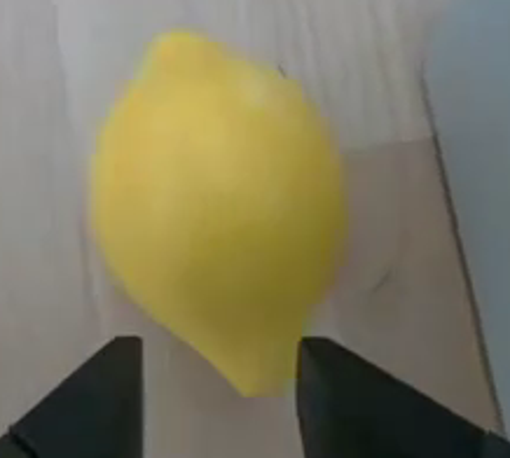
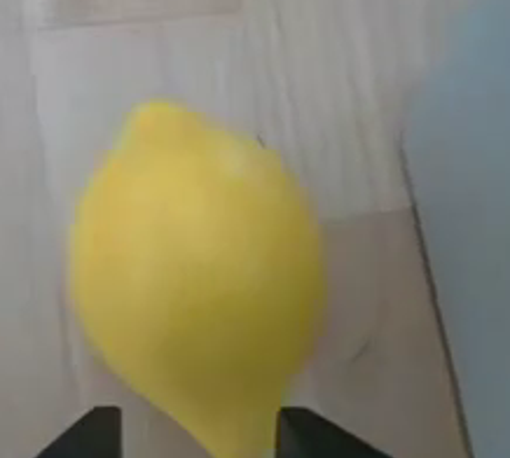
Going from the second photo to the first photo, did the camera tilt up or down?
Down.
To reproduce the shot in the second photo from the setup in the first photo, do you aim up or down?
Up.
